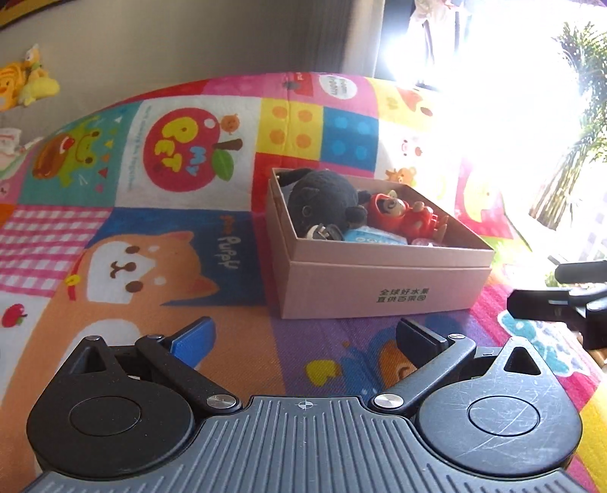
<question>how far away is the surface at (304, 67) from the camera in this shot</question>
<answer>883 mm</answer>
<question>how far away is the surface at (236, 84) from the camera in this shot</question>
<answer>402 mm</answer>
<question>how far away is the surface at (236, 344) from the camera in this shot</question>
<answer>184 mm</answer>
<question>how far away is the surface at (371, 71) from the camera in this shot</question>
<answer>632 mm</answer>
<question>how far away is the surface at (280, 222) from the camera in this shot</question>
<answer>237 mm</answer>
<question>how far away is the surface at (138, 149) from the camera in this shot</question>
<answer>340 mm</answer>
